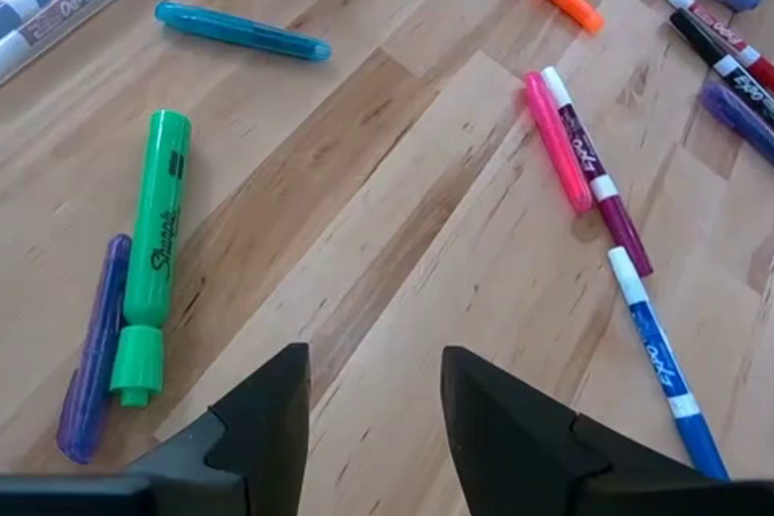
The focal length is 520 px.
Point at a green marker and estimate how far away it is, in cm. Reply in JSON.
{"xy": [152, 255], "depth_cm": 20.5}
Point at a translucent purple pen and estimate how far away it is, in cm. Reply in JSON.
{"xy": [81, 424], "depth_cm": 18.5}
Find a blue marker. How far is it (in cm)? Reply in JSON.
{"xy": [690, 420], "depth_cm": 24.8}
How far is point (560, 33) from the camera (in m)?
0.34
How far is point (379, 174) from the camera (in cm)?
26.3
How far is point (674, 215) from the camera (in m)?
0.31
